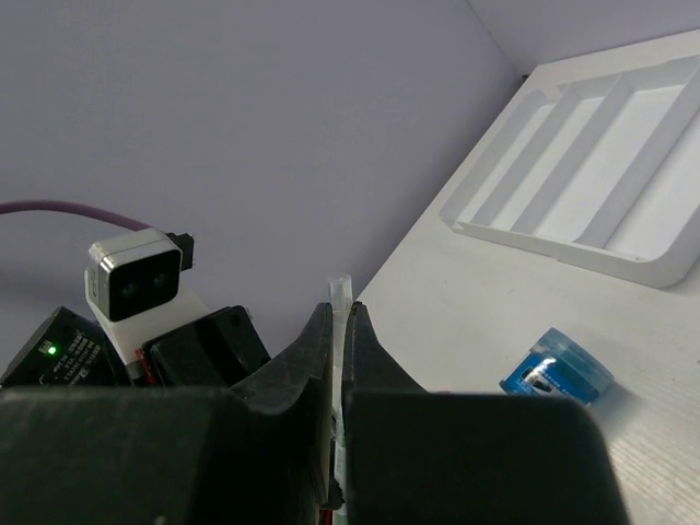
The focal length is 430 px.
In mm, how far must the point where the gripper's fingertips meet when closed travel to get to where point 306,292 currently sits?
638

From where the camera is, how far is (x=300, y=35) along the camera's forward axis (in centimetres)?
68.1

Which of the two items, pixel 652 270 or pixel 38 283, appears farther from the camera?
pixel 38 283

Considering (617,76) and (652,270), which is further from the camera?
(617,76)

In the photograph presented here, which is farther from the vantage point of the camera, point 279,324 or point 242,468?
point 279,324

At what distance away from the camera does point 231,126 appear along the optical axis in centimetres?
67.0

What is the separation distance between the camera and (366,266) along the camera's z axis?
81.3cm

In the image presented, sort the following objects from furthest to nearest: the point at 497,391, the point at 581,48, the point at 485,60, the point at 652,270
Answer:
1. the point at 485,60
2. the point at 581,48
3. the point at 497,391
4. the point at 652,270

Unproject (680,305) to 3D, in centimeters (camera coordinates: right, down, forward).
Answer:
(27.6, 4.0, 36.5)

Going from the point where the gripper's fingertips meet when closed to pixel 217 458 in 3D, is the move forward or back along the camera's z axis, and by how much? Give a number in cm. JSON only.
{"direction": "back", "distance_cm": 11.6}

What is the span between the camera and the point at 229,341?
0.247 m

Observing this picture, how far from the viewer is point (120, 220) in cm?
63.5

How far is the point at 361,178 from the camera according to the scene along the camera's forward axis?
0.772 meters

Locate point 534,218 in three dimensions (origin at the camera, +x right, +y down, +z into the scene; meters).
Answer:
(0.221, -0.052, 0.540)

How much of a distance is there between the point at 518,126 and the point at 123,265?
2.159 ft

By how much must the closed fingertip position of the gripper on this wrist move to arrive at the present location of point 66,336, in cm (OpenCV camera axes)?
(-17.5, 2.8, 11.3)

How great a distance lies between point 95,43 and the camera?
58.0cm

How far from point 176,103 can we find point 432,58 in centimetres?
44.8

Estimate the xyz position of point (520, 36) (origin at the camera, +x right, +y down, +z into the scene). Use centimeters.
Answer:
(29.0, -40.2, 76.7)

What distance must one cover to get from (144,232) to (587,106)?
619 millimetres

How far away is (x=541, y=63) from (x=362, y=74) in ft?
1.116

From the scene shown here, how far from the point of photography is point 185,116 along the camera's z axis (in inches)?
25.27

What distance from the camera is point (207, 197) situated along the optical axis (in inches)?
26.73

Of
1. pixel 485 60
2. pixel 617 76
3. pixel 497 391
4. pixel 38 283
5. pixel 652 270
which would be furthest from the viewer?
pixel 485 60

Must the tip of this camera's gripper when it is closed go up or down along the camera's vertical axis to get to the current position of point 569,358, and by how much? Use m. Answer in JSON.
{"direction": "down", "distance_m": 0.062}

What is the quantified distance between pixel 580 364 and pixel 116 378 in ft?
1.116

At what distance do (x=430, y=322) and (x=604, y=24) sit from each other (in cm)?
51.6
